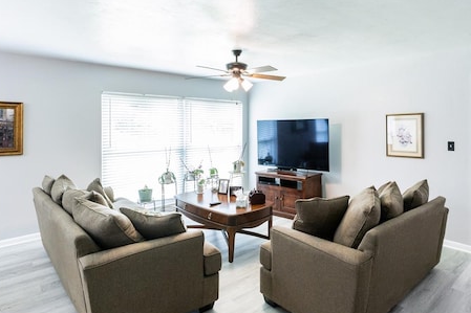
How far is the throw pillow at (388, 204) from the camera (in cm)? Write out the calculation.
Edge pixels: (388, 182), (392, 218)
Physical size ≈ 28.4 cm
Apparent size = √((392 - 388)² + (218 - 182)²) = 36 px
Focal length ≈ 300 px
Distance from the camera = focal length × physical size / apparent size = 300 × 28.4 / 36 = 236.7 cm
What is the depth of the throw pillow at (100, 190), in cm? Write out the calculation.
Edge pixels: (86, 187), (113, 207)
Physical size ≈ 34.3 cm
Apparent size = √((113 - 86)² + (207 - 187)²) = 34 px
Distance from the camera = focal length × physical size / apparent size = 300 × 34.3 / 34 = 302.6 cm
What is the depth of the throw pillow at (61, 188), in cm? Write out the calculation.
Edge pixels: (51, 198), (71, 179)
Physical size ≈ 25.9 cm
Apparent size = √((71 - 51)² + (198 - 179)²) = 28 px
Distance from the camera = focal length × physical size / apparent size = 300 × 25.9 / 28 = 277.5 cm
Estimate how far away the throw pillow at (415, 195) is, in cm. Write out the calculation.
Edge pixels: (426, 179), (404, 212)
Physical size ≈ 34.4 cm
Apparent size = √((426 - 404)² + (212 - 179)²) = 40 px
Distance from the camera = focal length × physical size / apparent size = 300 × 34.4 / 40 = 258.0 cm
